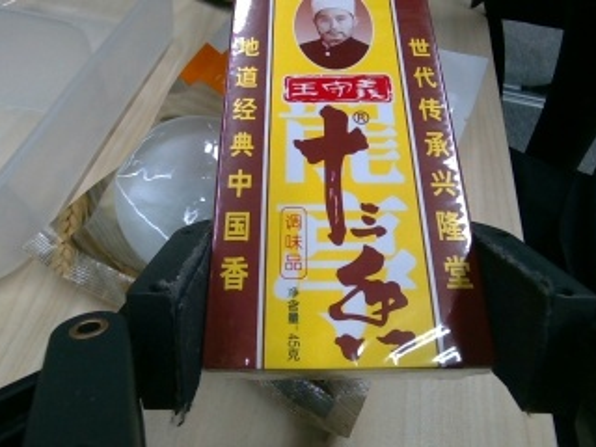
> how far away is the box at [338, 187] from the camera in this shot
9.3 centimeters
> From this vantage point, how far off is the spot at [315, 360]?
7.9 centimeters
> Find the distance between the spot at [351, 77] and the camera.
10.4 centimeters
